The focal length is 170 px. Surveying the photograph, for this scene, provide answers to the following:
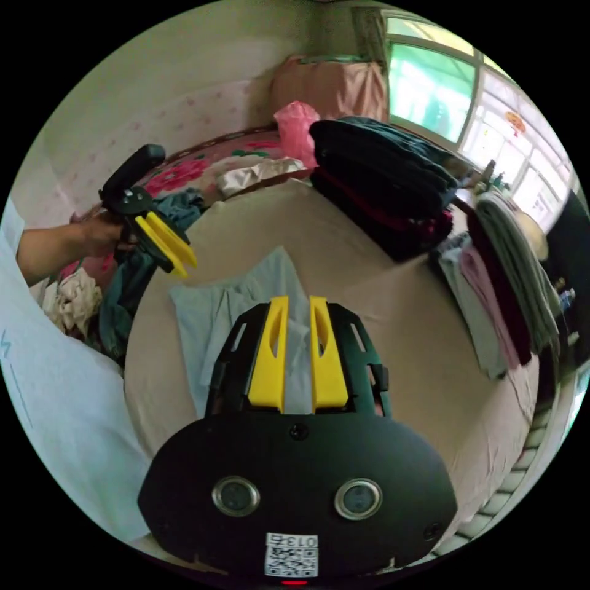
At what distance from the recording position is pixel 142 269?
1.140 feet

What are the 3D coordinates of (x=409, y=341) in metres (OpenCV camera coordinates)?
(0.210, 0.077, 0.271)

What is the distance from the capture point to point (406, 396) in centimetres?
22.9

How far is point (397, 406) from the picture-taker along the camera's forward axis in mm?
223

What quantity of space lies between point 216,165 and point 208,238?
0.949 metres

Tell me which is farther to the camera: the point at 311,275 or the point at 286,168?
the point at 286,168

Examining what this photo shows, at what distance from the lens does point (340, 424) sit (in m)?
0.046

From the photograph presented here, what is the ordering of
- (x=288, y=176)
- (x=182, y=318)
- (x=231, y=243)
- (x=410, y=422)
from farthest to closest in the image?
1. (x=288, y=176)
2. (x=231, y=243)
3. (x=182, y=318)
4. (x=410, y=422)

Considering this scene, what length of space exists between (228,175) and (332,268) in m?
0.660

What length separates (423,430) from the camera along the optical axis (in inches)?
7.75

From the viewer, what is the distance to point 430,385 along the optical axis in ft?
0.762

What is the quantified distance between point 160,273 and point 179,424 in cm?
33.7

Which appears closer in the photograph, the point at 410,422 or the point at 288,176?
the point at 410,422

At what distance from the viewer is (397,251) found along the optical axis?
340mm

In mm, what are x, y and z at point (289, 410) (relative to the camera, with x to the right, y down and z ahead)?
(-10, 165, 227)

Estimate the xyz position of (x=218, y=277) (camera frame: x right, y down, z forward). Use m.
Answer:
(-0.160, -0.046, 0.331)

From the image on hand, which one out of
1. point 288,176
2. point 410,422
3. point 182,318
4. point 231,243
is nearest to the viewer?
point 410,422

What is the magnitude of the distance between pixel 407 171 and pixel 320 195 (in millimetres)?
275

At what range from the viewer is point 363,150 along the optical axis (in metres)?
0.262

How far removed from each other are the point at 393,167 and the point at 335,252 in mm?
218

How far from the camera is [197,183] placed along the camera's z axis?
0.759 metres

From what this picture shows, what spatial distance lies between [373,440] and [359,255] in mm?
365
